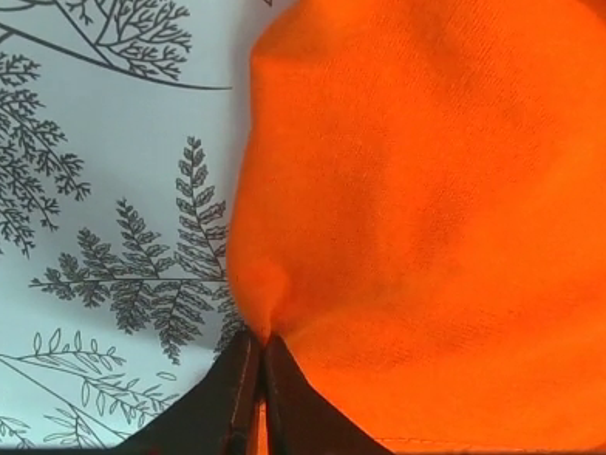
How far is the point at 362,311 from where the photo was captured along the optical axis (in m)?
0.137

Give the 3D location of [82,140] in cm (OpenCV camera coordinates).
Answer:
(-4.3, -1.7, 11.8)

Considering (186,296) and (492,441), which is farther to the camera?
(492,441)

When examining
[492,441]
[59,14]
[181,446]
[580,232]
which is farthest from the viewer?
[492,441]

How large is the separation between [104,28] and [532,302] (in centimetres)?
10.5

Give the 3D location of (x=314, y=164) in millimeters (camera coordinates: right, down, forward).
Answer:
(2, -12, 120)

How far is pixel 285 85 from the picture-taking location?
0.112 meters

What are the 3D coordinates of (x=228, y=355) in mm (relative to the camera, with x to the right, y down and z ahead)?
(-16, 26, 123)

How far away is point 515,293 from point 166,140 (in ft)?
0.268

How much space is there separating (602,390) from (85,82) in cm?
14.0

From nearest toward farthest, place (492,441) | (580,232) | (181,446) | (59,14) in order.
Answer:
(181,446)
(59,14)
(580,232)
(492,441)

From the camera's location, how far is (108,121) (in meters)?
0.117

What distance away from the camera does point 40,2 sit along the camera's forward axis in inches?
4.12

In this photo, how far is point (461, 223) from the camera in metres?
0.126

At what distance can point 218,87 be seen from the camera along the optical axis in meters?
0.114

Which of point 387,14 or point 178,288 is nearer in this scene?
point 387,14

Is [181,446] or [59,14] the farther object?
[59,14]

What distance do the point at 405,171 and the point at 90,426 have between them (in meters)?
0.112

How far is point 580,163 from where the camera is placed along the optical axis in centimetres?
12.1

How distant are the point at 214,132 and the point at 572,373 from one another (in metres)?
0.104

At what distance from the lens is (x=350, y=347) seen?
0.467 feet

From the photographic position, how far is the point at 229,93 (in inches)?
4.52
